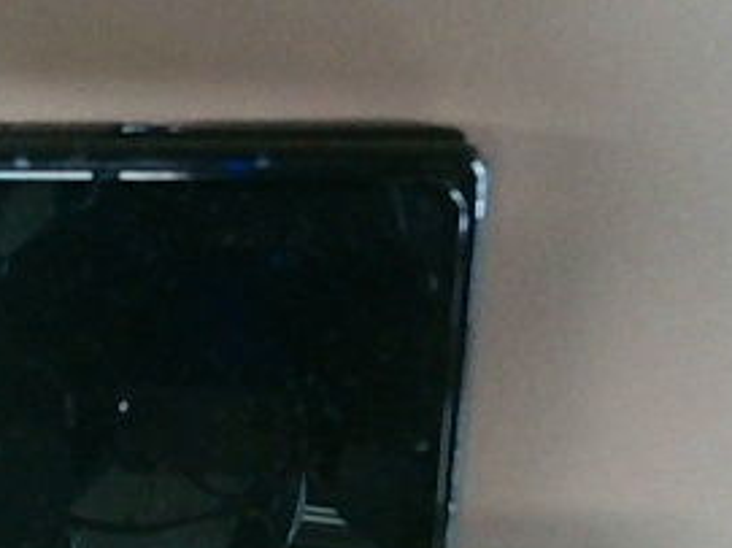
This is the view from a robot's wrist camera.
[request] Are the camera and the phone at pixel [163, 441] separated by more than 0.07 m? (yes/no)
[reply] Yes
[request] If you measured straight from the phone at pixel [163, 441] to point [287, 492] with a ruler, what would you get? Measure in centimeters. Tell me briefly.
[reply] The direct distance between the phone at pixel [163, 441] and point [287, 492] works out to 1.6 cm.
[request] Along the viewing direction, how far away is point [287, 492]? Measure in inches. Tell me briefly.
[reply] From where the picture was taken, point [287, 492] is about 4.9 in away.
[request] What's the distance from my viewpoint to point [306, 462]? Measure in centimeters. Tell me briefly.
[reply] Along the camera's viewing axis, point [306, 462] is 12.2 cm out.
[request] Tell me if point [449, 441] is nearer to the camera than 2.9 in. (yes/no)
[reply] No
